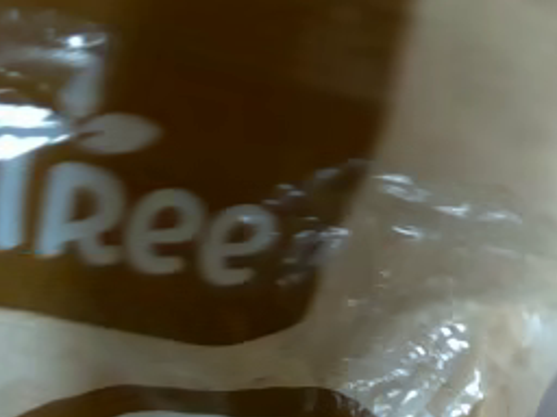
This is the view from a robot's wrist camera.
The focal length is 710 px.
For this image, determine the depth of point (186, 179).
about 0.094 m
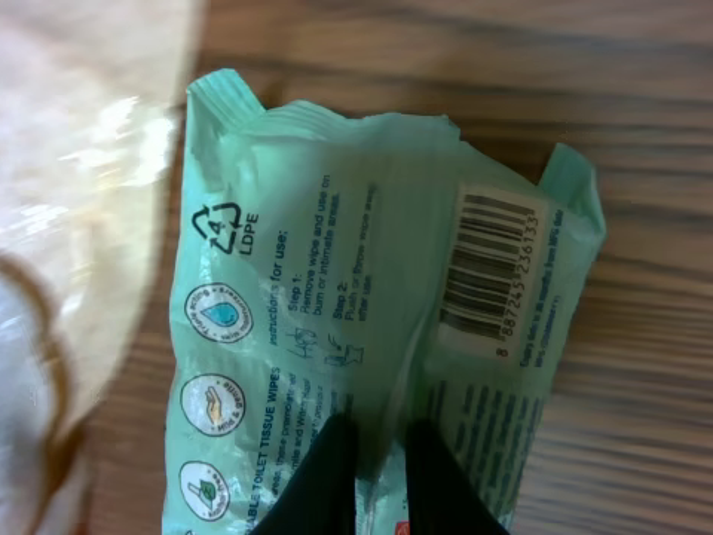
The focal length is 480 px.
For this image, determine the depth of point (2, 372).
about 0.126 m
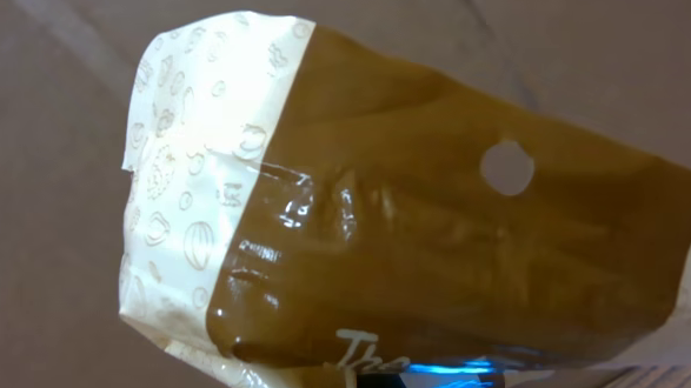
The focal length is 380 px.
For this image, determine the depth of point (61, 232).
about 0.194 m
